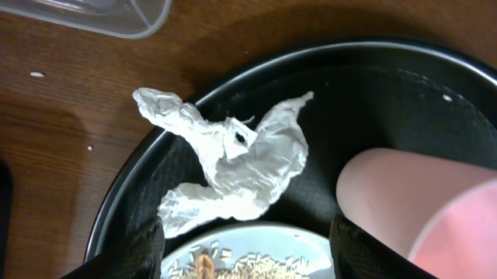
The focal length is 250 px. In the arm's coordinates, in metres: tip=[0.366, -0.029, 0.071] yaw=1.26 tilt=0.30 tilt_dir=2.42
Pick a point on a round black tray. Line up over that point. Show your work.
Round black tray: pixel (384, 81)
Going straight down, the gripper lands at: (236, 183)
Error right in the picture: about 0.102 m
Error up in the picture: about 0.059 m
Picture right, in the arm's axes = (cos(yaw), sin(yaw)) = (cos(1.26), sin(1.26)) = (0.306, 0.952)
Picture up, in the arm's axes = (-sin(yaw), cos(yaw)) = (-0.952, 0.306)
Move = error right * picture right + error up * picture up = 0.102 * (0.306, 0.952) + 0.059 * (-0.952, 0.306) = (-0.025, 0.115) m
Target = tip + move = (0.366, -0.029) + (-0.025, 0.115) = (0.341, 0.086) m
Length of the move = sqrt((-0.025)^2 + 0.115^2) = 0.118 m
Lined up already (within 0.02 m)? 0.118 >= 0.02, so no
